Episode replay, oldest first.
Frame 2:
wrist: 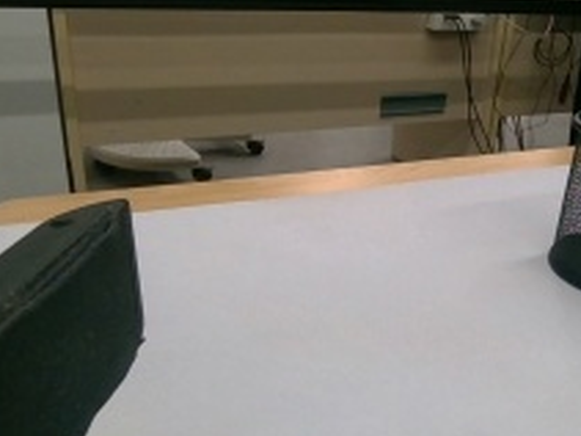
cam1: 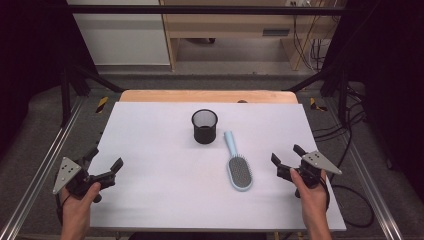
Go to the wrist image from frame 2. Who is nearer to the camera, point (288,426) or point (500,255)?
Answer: Point (288,426).
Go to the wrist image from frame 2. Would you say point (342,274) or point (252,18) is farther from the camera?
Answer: Point (252,18).
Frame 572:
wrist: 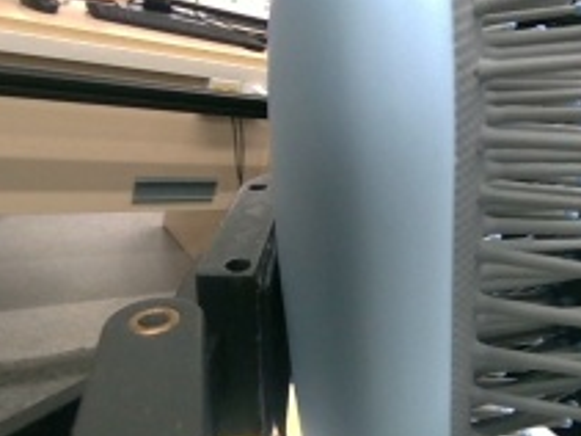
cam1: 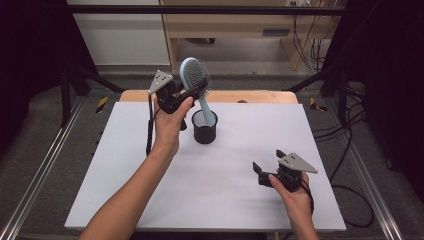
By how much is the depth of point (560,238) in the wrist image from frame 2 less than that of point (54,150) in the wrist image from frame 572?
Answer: 0.950 meters.
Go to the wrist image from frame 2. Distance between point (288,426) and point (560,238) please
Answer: 0.219 meters.
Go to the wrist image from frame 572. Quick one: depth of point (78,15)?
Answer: 1.357 meters.
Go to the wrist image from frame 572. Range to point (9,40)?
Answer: 1.099 meters.
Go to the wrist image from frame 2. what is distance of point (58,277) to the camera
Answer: 0.074 meters.
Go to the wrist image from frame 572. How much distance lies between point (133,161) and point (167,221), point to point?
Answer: 0.757 meters.
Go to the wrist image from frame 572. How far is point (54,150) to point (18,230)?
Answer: 0.715 meters.
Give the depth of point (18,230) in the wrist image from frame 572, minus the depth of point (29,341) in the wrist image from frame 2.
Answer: 1.861 meters.
